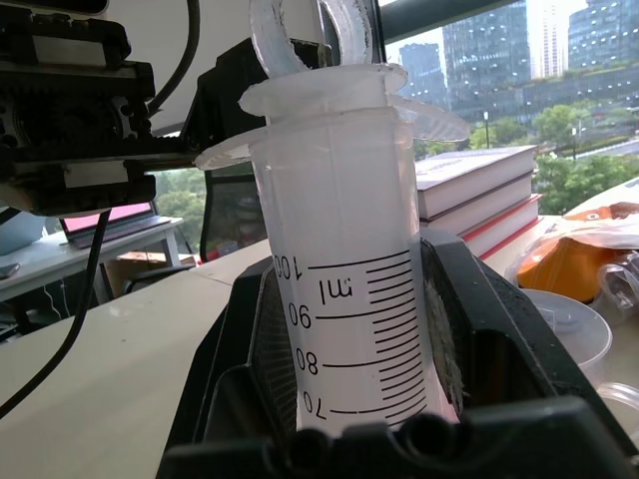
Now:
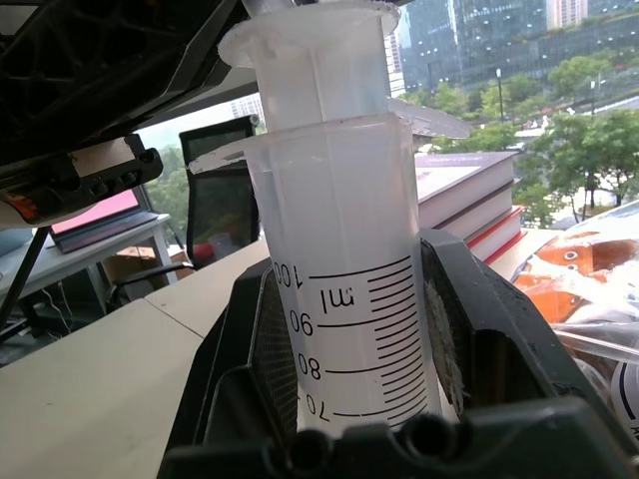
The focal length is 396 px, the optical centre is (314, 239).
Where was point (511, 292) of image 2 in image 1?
on the gripper
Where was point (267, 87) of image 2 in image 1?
moved
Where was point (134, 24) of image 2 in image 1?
out of view
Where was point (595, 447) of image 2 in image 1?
on the gripper
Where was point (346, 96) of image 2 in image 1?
moved
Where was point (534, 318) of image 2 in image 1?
on the gripper
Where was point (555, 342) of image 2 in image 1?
on the gripper
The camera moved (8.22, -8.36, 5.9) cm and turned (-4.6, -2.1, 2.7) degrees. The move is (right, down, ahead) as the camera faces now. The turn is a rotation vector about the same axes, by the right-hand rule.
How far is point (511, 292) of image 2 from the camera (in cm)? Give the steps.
Same point in image 1: it moves with the camera, so can't triangulate
Depth: about 6.9 cm
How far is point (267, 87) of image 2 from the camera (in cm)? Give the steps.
Same point in image 1: it moved, so can't triangulate
Depth: about 7.6 cm
